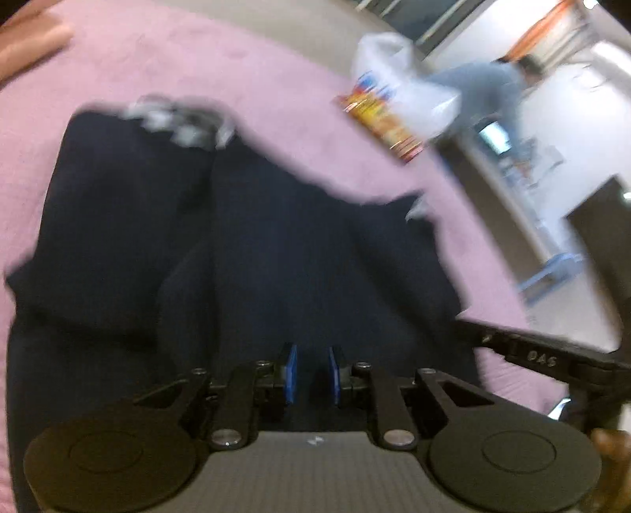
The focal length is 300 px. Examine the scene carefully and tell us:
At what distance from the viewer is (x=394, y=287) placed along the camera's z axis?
0.829 ft

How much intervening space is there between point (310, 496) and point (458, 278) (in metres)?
0.53

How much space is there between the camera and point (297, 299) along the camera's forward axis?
0.18 metres

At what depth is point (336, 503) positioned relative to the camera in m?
0.04

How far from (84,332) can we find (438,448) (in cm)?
16.0

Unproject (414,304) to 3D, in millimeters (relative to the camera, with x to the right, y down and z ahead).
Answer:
(90, 23, 252)

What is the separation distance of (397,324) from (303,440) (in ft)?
0.61

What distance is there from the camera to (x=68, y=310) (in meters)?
0.11

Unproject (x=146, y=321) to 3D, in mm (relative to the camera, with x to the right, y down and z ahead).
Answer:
(-93, 24, 144)

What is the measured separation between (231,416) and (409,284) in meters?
0.22

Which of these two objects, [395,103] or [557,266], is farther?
[557,266]

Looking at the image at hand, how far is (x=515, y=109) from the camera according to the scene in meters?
1.08

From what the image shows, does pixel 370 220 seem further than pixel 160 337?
Yes

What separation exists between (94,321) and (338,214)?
214 mm

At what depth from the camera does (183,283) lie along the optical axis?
15.8 centimetres

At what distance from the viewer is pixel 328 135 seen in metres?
0.52

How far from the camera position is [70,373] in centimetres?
10.7

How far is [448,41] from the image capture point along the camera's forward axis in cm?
139.7

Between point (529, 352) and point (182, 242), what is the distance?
29.2cm

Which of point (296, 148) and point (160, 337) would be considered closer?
point (160, 337)

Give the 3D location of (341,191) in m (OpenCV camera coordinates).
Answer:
(0.040, -0.124, 0.410)

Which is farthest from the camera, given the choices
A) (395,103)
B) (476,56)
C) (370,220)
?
(476,56)

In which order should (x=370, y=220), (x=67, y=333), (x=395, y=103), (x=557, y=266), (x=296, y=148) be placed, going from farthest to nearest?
(x=557, y=266)
(x=395, y=103)
(x=296, y=148)
(x=370, y=220)
(x=67, y=333)
